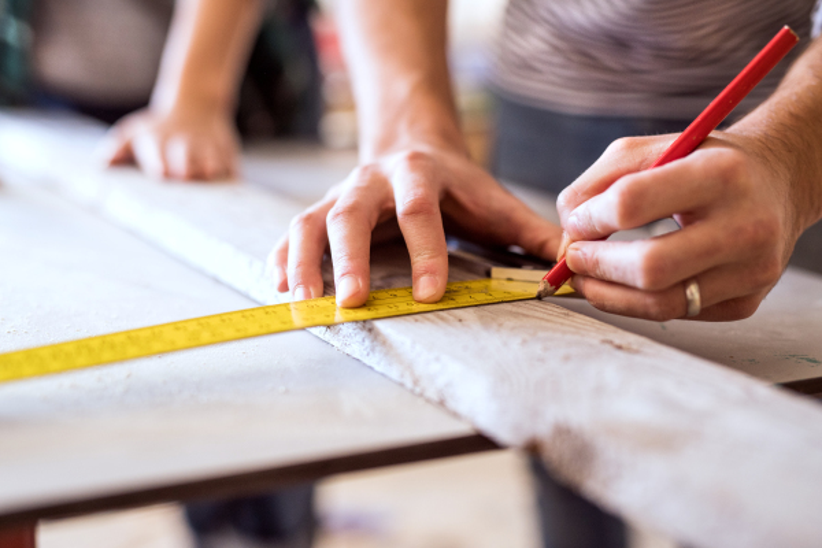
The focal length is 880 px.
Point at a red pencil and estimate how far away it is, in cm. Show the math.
Pixel: (699, 128)
Edges: (537, 297), (792, 32)
Apparent size = √((792 − 537)² + (297 − 32)²) = 368 px
Physical size ≈ 16.5 cm
Depth = focal length × physical size / apparent size = 880 × 16.5 / 368 = 39.5 cm
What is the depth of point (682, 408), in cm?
34.4
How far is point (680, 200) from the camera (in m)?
0.37
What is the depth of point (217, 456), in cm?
33.4
